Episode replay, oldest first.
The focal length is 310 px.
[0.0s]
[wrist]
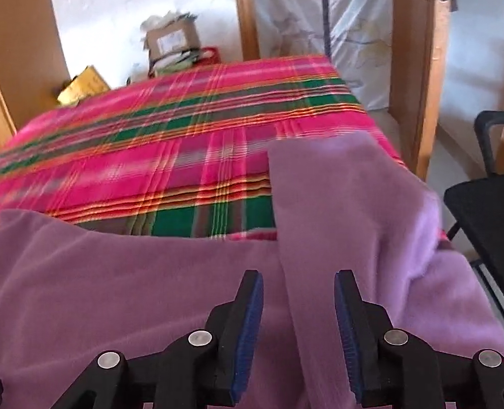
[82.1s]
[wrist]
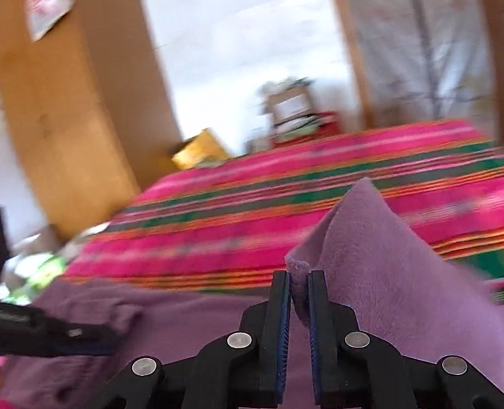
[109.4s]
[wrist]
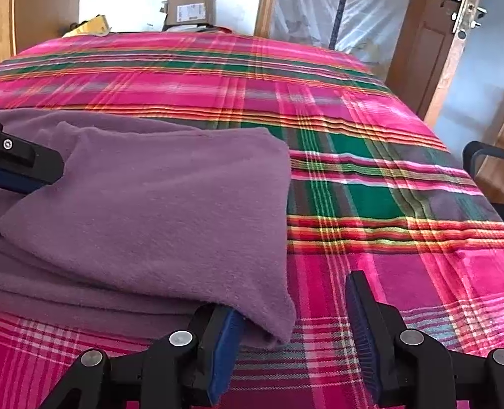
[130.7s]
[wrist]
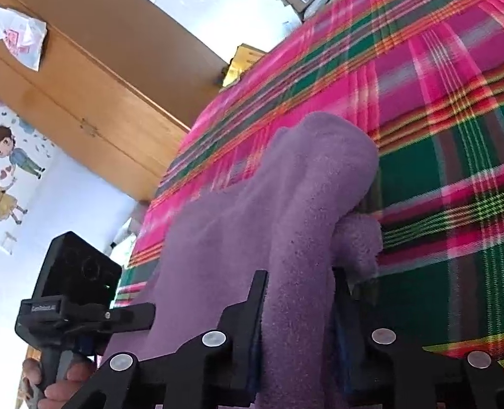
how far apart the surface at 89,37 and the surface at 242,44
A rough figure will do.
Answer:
Approximately 77 cm
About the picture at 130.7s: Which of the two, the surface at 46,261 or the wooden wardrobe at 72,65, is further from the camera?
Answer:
The wooden wardrobe at 72,65
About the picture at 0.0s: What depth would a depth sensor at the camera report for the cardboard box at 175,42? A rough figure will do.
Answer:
Approximately 118 cm
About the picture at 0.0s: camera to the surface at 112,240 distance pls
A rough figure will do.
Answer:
Approximately 22 cm
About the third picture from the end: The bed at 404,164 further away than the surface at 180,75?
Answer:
No
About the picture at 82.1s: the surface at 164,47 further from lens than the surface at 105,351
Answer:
Yes
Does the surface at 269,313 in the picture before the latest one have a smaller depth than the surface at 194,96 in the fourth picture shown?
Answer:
Yes
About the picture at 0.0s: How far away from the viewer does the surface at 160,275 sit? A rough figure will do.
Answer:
Approximately 20 cm
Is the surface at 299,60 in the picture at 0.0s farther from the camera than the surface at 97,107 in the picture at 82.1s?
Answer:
No
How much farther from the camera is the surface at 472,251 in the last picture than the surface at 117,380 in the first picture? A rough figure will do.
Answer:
4 cm
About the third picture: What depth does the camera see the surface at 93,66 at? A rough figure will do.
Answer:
Approximately 38 cm
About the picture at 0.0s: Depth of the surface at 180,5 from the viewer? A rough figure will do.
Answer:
Approximately 119 cm
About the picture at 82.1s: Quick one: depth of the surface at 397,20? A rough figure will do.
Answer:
Approximately 133 cm
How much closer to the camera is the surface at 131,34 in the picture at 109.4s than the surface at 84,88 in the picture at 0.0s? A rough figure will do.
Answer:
70 cm
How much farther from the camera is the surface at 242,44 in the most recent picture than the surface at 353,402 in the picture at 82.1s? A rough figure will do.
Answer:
139 cm
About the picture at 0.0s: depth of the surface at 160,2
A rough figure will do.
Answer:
Approximately 117 cm
